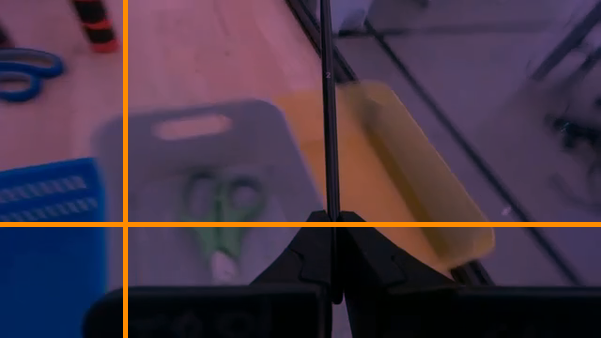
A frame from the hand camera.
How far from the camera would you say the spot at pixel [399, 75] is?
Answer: 73.4 inches
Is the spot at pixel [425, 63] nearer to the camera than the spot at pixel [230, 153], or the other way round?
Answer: the spot at pixel [230, 153]
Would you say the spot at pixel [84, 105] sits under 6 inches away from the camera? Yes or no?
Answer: no
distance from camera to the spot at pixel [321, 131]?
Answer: 13.1 inches
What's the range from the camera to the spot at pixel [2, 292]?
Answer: 8.3 inches
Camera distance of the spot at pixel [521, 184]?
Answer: 58.9 inches
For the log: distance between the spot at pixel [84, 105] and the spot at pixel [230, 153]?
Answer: 7.0 inches
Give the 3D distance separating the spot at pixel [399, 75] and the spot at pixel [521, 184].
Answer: 35.3 inches
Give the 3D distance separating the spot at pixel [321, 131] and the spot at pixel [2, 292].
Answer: 11.4 inches
